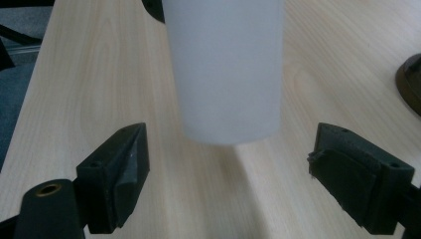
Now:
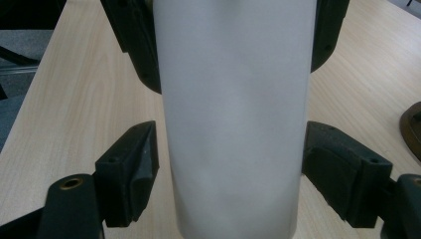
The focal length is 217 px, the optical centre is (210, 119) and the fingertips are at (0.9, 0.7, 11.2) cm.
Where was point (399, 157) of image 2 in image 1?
[394, 108]
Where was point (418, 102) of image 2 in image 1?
[416, 54]
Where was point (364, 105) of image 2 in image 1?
[362, 59]
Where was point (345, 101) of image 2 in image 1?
[342, 55]
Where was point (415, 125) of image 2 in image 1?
[410, 75]
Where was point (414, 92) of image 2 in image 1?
[414, 45]
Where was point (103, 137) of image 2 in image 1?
[112, 100]
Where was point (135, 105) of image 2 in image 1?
[140, 63]
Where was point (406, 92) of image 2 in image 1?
[406, 46]
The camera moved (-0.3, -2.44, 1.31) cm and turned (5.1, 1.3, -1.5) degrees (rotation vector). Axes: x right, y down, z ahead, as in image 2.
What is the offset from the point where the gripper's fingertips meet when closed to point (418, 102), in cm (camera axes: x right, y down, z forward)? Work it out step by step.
Match in image 1: (416, 54)
Lens distortion: small
Without the rotation = (416, 54) rotated by (-5.1, -1.3, 1.5) degrees = (404, 81)
Parallax in y = 81 − 102 = -21 px
Pixels from centre = 81 − 119 = -38 px
Depth = (focal length × move down − pixels from centre × move ahead) / parallax = (217 × (-2.44) − (-38) × 1.31) / (-21) = (-529.48 − (-49.78)) / (-21) = -479.7 / (-21) = 22.8 cm
Right of the camera ≈ 22.1 cm
Down from the camera ≈ -1.9 cm
From the fingertips = (right, down, depth) − fingertips = (22.1, -1.9, 22.8) − (0.9, 0.7, 11.2) = (21.2, -2.6, 11.6) cm
Is that point where the fingertips would close? no
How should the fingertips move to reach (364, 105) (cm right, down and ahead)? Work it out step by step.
Match in image 1: (362, 59)
Lens distortion: small
Without the rotation = (362, 59) rotated by (-5.1, -1.3, 1.5) degrees = (353, 84)
Parallax in y = 84 − 105 = -21 px
Pixels from centre = 84 − 119 = -35 px
Depth = (focal length × move down − pixels from centre × move ahead) / parallax = (217 × (-2.44) − (-35) × 1.31) / (-21) = (-529.48 − (-45.85)) / (-21) = -483.63 / (-21) = 23.0 cm
Right of the camera ≈ 16.6 cm
Down from the camera ≈ -1.6 cm
From the fingertips = (right, down, depth) − fingertips = (16.6, -1.6, 23.0) − (0.9, 0.7, 11.2) = (15.7, -2.3, 11.8) cm
Is that point where the fingertips would close? no
